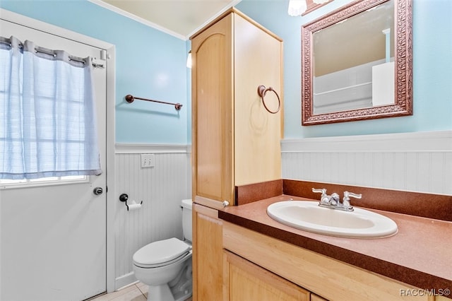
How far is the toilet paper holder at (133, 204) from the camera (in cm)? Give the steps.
Edge pixels: (119, 196), (141, 206)
Actual span ≈ 21.1 cm
Span in the image = sqrt((141 - 119)^2 + (206 - 196)^2) = 24 px
Focal length ≈ 210 px
Distance = focal length * actual span / span in the image = 210 * 21.1 / 24 = 184.6 cm
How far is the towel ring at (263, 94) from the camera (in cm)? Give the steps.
Edge pixels: (262, 84), (276, 113)
Actual span ≈ 19.1 cm
Span in the image = sqrt((276 - 262)^2 + (113 - 84)^2) = 32 px
Distance = focal length * actual span / span in the image = 210 * 19.1 / 32 = 125.3 cm
